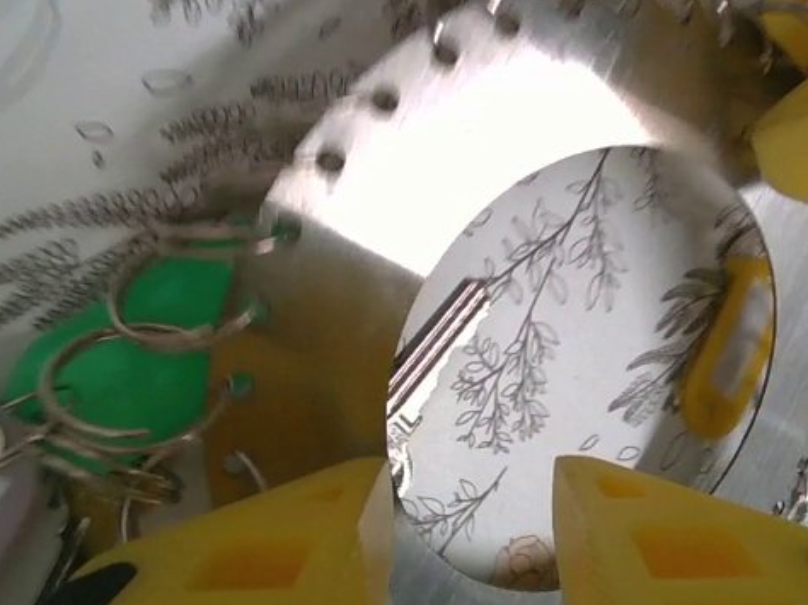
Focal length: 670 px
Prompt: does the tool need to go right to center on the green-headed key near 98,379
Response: No.

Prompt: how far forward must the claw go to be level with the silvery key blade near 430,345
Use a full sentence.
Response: Along the tool axis, the silvery key blade near 430,345 sits beyond the tool tip by 0.035 metres.

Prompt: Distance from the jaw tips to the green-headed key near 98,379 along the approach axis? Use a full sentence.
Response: For the fingertips to be even with the green-headed key near 98,379, the arm must advance 0.009 metres.

